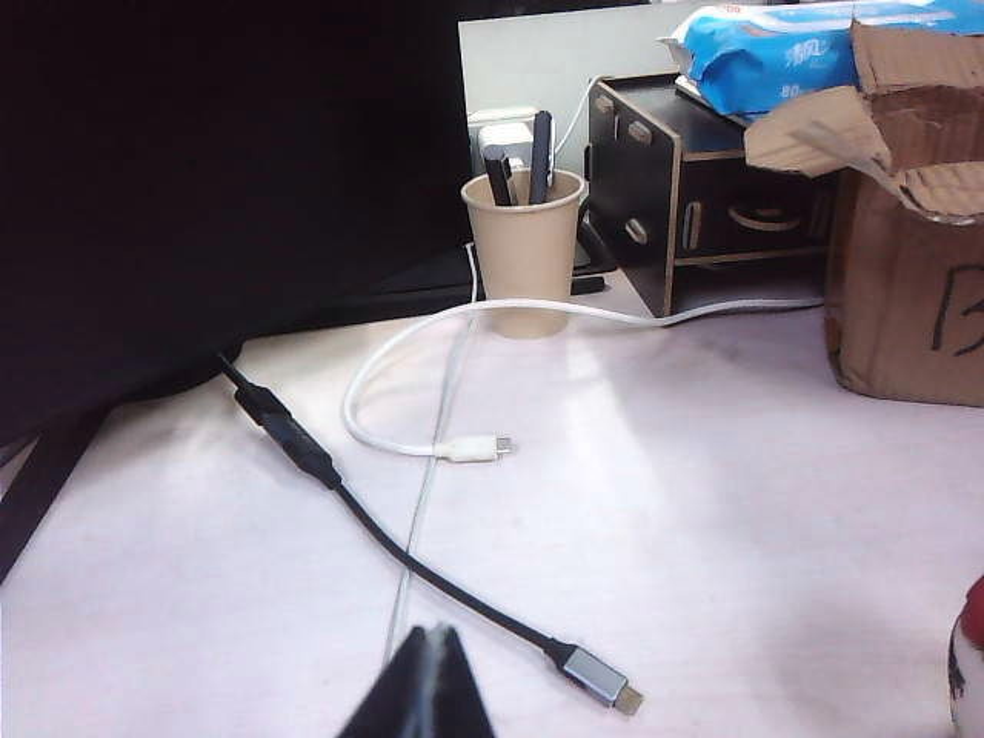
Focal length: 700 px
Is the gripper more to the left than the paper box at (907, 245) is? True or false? true
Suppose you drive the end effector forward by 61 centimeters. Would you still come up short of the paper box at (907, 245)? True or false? false
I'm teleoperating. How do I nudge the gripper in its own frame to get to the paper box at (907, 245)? right: 19.8 centimeters, then down: 3.0 centimeters, then forward: 25.8 centimeters
